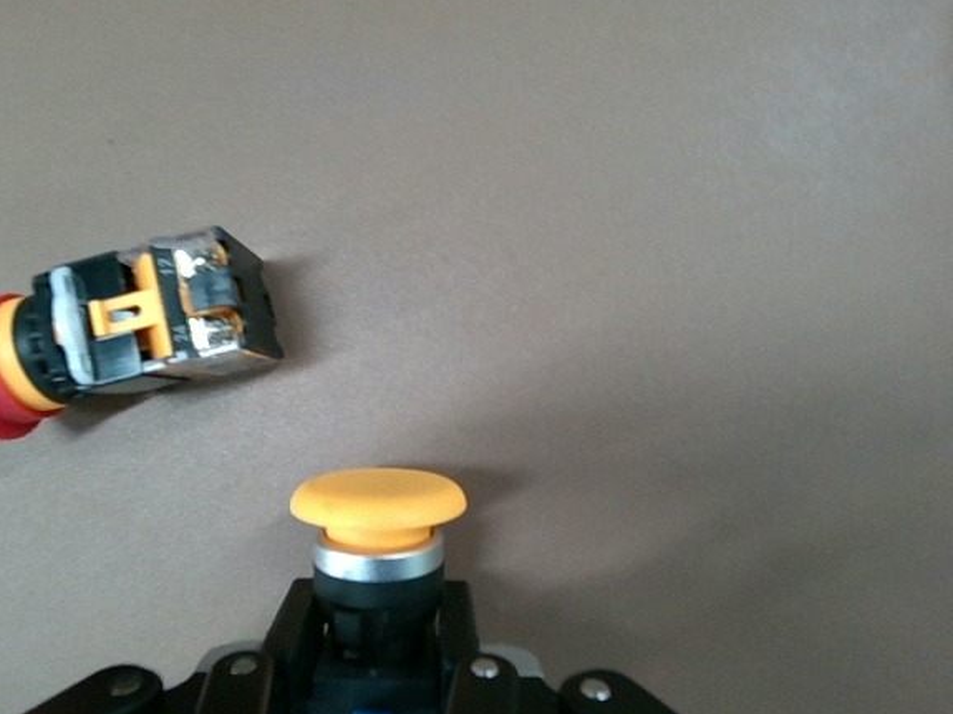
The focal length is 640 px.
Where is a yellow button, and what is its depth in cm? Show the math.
Location: (373, 509)
Endpoints: (292, 511), (463, 511)
Size in pixels = 463 - 292 = 171 px
Physical size ≈ 3.7 cm
Depth = focal length · physical size / size in pixels = 640 · 3.7 / 171 = 13.8 cm
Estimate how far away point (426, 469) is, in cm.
17.6
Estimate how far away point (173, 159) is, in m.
0.185
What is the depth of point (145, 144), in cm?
18.6
